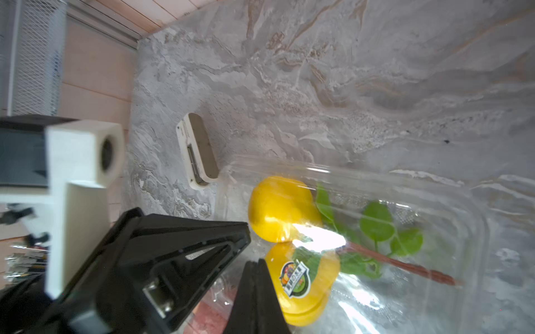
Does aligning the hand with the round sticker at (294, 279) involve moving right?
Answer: Yes.
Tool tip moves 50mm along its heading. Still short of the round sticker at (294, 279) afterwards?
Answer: No.
